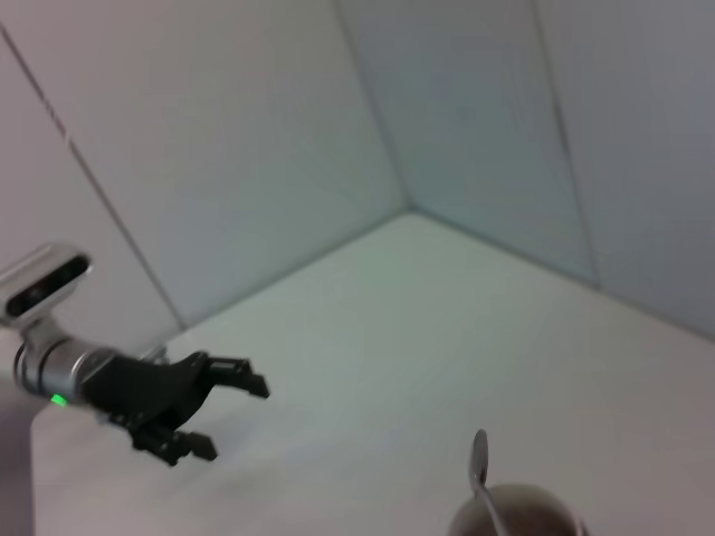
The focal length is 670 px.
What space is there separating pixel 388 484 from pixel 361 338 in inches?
8.55

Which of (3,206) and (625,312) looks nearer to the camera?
(625,312)

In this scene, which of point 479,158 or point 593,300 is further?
point 479,158

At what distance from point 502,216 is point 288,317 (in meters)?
0.288

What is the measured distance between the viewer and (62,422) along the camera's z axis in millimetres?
816

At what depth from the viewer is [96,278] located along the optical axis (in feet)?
2.819

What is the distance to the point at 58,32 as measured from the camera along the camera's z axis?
752 millimetres

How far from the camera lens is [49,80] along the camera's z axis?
2.506 feet

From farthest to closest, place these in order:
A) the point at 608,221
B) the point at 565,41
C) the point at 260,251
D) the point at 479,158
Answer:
the point at 260,251, the point at 479,158, the point at 608,221, the point at 565,41

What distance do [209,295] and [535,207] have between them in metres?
0.461

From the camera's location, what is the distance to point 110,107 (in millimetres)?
799

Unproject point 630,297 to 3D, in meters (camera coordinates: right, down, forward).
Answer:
(0.253, 0.027, 0.650)

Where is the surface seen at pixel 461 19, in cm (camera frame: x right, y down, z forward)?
(9.1, -23.5, 64.0)

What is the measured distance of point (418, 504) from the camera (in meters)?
0.529

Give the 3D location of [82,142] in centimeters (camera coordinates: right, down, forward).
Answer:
(-33.1, -14.9, 79.9)

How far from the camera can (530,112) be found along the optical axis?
62.6cm

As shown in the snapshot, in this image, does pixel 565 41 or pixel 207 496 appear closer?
pixel 565 41

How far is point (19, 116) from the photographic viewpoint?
76.3 cm

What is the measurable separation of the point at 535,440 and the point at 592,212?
0.727 feet

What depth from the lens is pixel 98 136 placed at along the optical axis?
2.639 feet

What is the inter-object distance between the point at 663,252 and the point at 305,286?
1.522 feet

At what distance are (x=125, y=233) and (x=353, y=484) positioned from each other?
46.6 centimetres

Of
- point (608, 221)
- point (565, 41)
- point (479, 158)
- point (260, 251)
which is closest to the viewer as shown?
point (565, 41)
